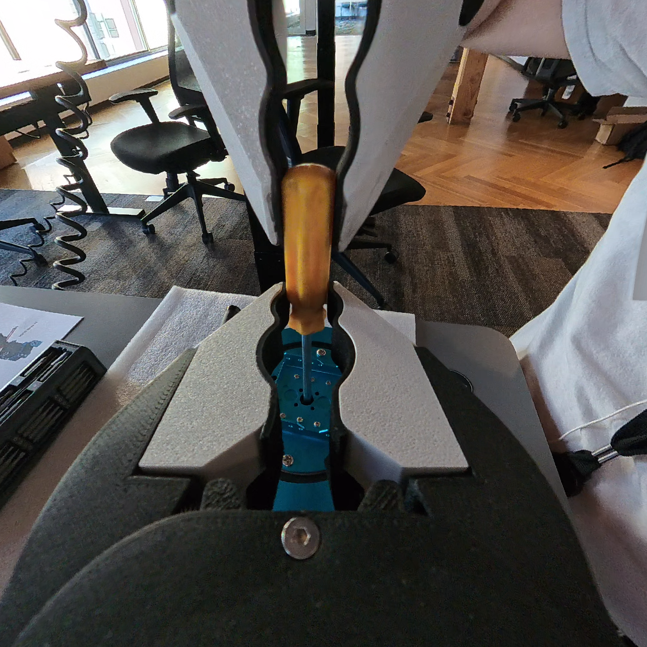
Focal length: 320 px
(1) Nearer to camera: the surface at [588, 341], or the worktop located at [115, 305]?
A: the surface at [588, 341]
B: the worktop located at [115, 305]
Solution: A
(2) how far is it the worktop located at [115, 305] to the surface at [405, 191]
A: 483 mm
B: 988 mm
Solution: B
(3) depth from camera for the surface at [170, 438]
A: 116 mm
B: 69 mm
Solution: B
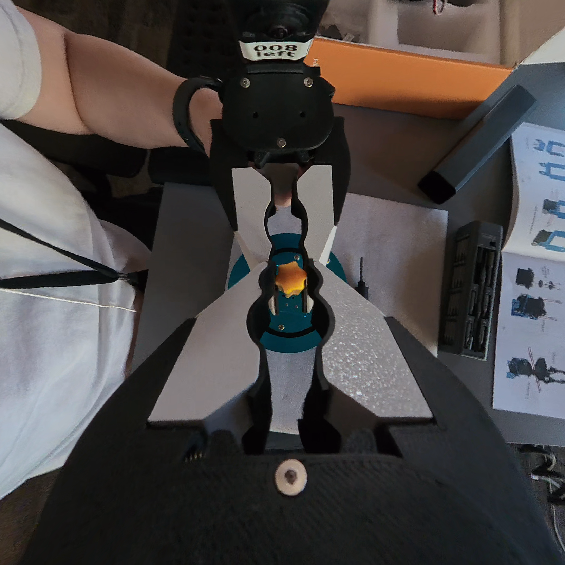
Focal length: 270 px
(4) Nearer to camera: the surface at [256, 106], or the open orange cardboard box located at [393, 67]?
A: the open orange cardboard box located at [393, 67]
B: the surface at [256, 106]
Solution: B
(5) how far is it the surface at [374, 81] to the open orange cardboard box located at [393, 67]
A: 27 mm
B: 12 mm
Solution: A
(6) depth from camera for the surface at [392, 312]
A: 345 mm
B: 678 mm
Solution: A
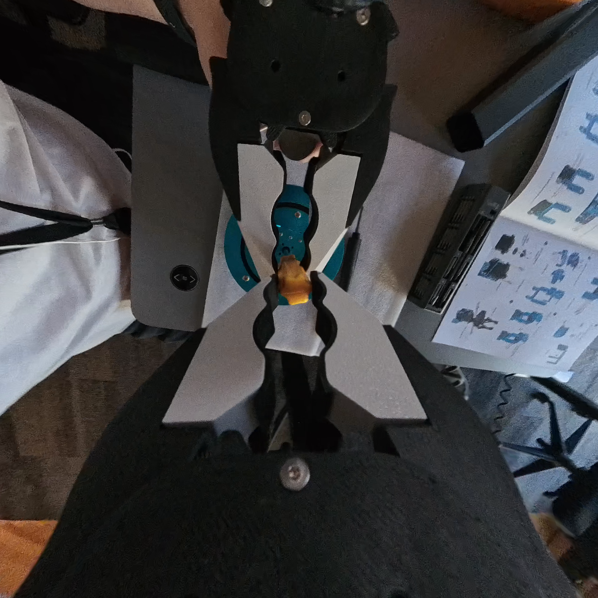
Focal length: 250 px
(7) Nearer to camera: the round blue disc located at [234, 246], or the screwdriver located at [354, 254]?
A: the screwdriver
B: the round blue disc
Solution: B
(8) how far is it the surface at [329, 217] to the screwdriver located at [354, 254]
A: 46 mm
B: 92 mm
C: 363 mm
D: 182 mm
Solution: D
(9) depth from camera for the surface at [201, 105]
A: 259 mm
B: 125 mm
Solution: A
